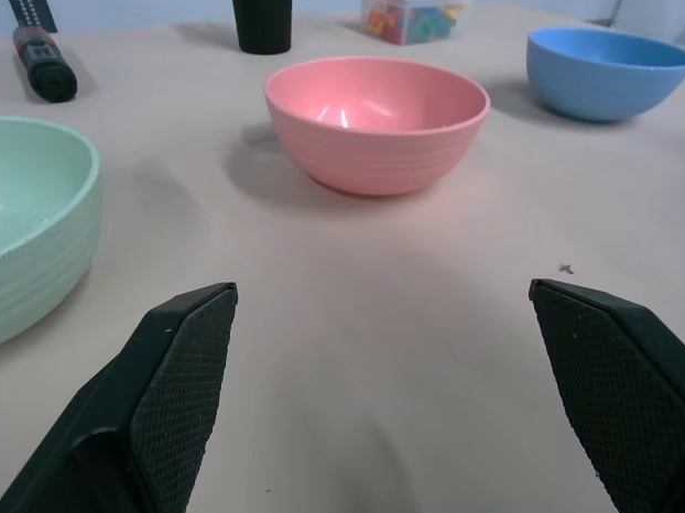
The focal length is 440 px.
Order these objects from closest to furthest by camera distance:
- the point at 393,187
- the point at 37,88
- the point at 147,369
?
the point at 147,369 → the point at 393,187 → the point at 37,88

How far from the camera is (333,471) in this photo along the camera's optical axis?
0.471ft

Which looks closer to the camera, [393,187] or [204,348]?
[204,348]

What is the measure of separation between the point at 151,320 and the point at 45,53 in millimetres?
457

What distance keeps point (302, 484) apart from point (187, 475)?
8.0 cm

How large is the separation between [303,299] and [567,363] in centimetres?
13.7

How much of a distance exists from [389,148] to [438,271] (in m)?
0.07

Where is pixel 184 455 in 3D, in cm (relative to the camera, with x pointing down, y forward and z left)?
(3.2, 6.9, 2.6)

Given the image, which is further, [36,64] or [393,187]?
[36,64]

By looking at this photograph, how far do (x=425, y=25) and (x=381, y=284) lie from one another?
49.4cm

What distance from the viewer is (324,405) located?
163 millimetres

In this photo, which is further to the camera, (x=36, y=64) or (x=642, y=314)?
(x=36, y=64)

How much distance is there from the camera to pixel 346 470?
14.4 centimetres

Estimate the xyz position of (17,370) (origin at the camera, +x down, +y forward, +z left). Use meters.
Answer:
(0.046, 0.171, 0.130)

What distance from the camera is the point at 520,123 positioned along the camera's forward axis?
38.8cm

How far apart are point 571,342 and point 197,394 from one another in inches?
2.83

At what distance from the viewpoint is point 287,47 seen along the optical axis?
536mm

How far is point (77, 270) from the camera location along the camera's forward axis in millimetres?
180

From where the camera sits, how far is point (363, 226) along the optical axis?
255 millimetres

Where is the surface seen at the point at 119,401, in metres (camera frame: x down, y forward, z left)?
(0.020, 0.058, 0.030)

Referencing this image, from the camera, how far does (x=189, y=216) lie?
25.9cm

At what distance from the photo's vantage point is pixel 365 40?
0.60 metres

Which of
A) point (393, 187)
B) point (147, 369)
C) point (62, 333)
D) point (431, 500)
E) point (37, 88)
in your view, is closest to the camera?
point (147, 369)
